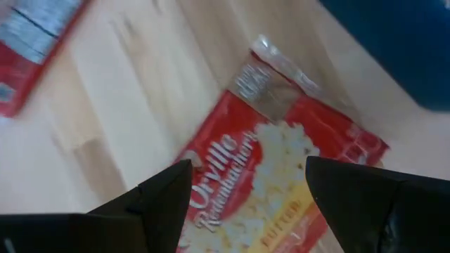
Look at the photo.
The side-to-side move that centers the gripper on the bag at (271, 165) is 1.5 centimetres right.
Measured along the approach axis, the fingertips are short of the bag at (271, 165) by 1.8 centimetres.
